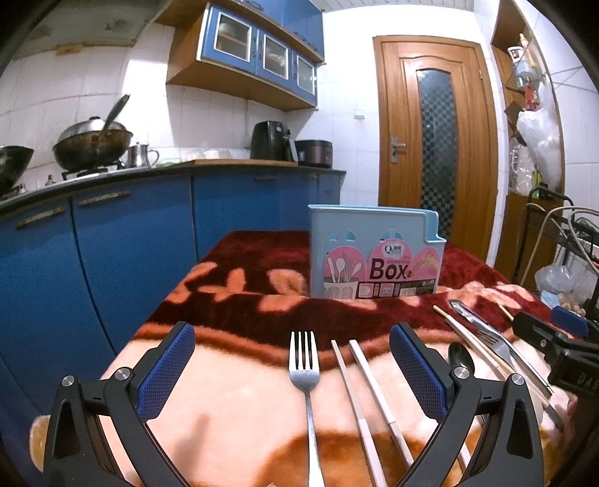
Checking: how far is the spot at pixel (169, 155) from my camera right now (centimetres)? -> The spot at pixel (169, 155) sits about 98.4 cm away.
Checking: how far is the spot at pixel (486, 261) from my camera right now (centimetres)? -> The spot at pixel (486, 261) sits about 118.9 cm away.
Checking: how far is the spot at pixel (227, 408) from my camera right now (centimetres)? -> The spot at pixel (227, 408) sits about 13.0 cm away.
